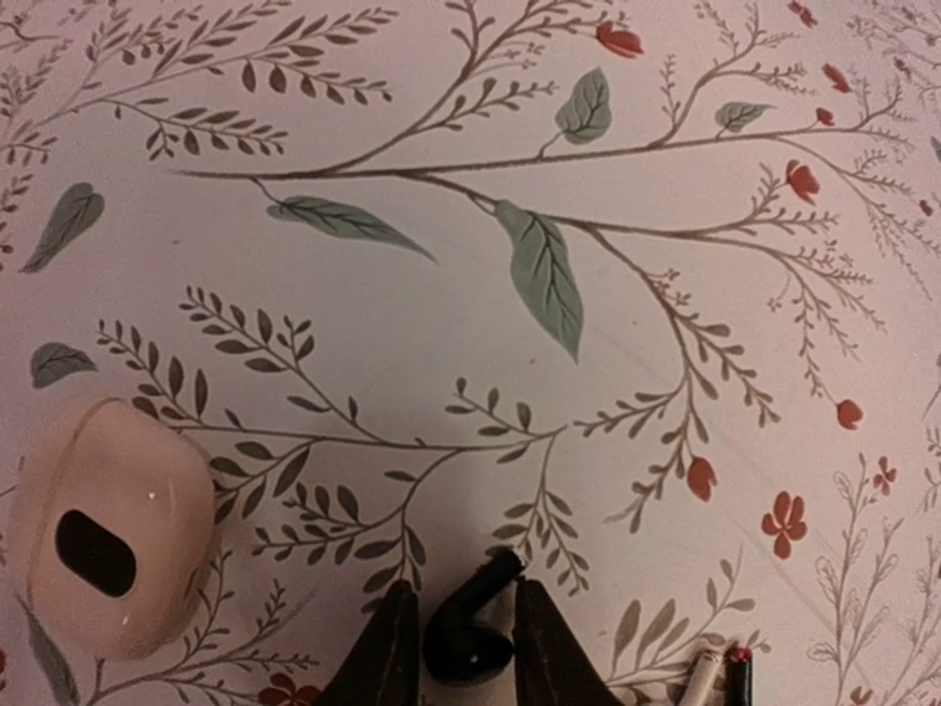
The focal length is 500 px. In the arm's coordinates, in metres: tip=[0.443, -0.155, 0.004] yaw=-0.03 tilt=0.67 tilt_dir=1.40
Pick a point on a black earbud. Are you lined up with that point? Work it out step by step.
Black earbud: at (465, 653)
Spot straight below the gripper: (466, 597)
Gap right in the picture ~ -0.001 m
Gap up in the picture ~ -0.012 m
Picture right, in the arm's axes = (cos(yaw), sin(yaw)) = (cos(-0.03), sin(-0.03)) = (1.000, -0.030)
Picture up, in the arm's axes = (-sin(yaw), cos(yaw)) = (0.030, 1.000)
Move = gap right * picture right + gap up * picture up = -0.001 * (1.000, -0.030) + (-0.012) * (0.030, 1.000) = (-0.001, -0.012) m
Goal = tip + move = (0.443, -0.155) + (-0.001, -0.012) = (0.442, -0.167) m
Distance to move = sqrt((-0.001)**2 + (-0.012)**2) = 0.012 m
Lined up (within 0.02 m)? 0.012 < 0.02, so yes
